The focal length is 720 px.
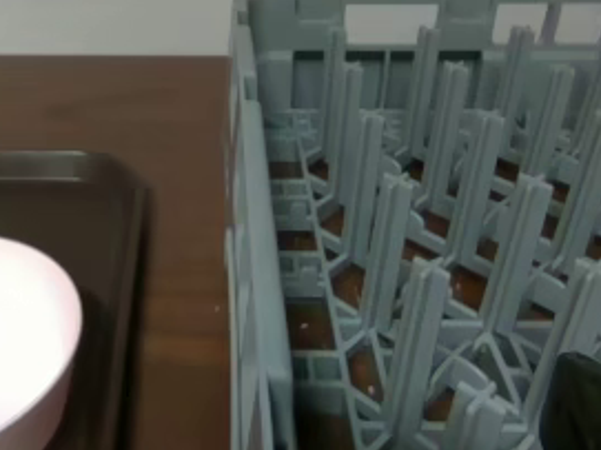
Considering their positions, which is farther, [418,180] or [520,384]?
[418,180]

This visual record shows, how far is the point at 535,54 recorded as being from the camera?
47.2 centimetres

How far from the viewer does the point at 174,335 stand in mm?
334

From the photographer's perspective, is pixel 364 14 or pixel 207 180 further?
pixel 364 14

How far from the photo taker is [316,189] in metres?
0.43

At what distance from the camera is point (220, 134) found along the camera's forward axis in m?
0.49

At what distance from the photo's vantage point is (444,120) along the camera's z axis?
0.43 metres

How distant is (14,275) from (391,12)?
0.31m

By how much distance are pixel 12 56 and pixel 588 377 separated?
22.63 inches

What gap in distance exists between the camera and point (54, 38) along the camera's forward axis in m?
0.57

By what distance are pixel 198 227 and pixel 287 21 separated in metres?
0.15

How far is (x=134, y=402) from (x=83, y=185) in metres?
0.17

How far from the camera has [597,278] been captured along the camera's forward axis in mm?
250

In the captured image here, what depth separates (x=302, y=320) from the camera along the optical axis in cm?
33.9

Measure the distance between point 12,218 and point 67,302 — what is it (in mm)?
137

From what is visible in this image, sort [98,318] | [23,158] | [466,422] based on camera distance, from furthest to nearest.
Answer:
[23,158] → [98,318] → [466,422]

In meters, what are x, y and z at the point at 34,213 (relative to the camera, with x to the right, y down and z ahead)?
(-0.152, -0.006, 0.396)

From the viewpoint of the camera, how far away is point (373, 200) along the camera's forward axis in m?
0.35

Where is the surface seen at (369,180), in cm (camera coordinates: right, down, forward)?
(3.1, -2.1, 34.7)

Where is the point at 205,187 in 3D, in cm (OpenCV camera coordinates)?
(-5.8, -2.3, 43.3)

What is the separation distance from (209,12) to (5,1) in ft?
0.56

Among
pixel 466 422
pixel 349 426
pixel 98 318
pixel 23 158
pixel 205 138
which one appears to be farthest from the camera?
pixel 205 138

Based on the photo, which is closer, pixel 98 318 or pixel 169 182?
pixel 98 318
